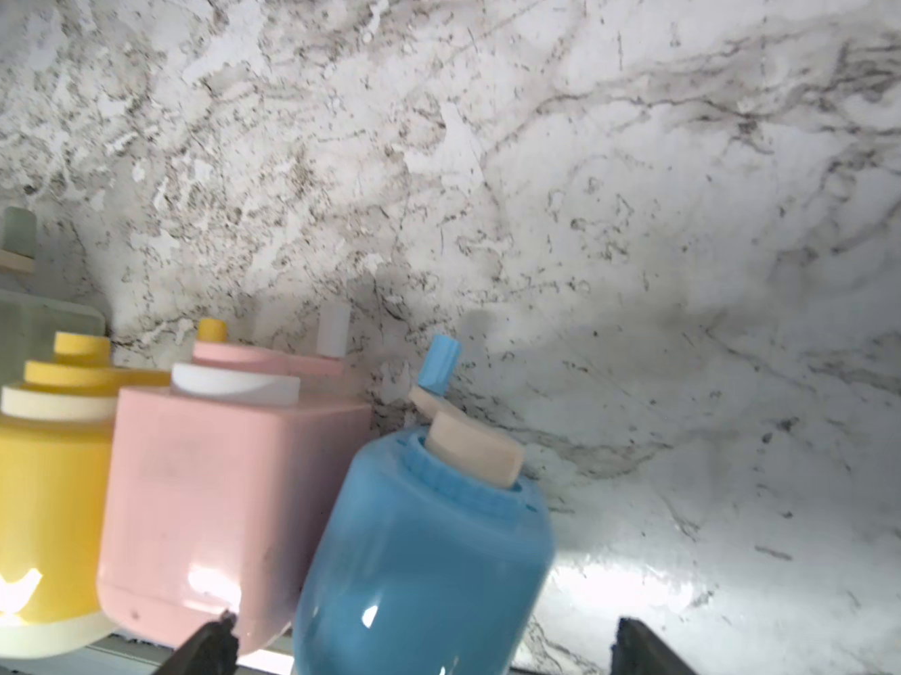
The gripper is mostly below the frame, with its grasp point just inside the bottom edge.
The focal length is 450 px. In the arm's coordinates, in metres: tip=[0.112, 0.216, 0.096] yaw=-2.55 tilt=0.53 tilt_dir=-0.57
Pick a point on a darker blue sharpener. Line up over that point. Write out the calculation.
Darker blue sharpener: at (423, 561)
Spot straight below the gripper: (434, 634)
Offset right in the image: about -0.002 m
Offset up in the image: about 0.016 m
Image right, in the arm's axes = (cos(yaw), sin(yaw)) = (cos(-2.55), sin(-2.55)) = (-0.830, -0.558)
Image up, in the arm's axes = (-sin(yaw), cos(yaw)) = (0.558, -0.830)
Move = offset right * image right + offset up * image up = -0.002 * (-0.830, -0.558) + 0.016 * (0.558, -0.830) = (0.011, -0.012) m
Goal = tip + move = (0.112, 0.216) + (0.011, -0.012) = (0.123, 0.204) m
Length of the move = sqrt(0.011^2 + (-0.012)^2) = 0.016 m
Lined up before the move (within 0.02 m)? 0.016 < 0.02, so yes
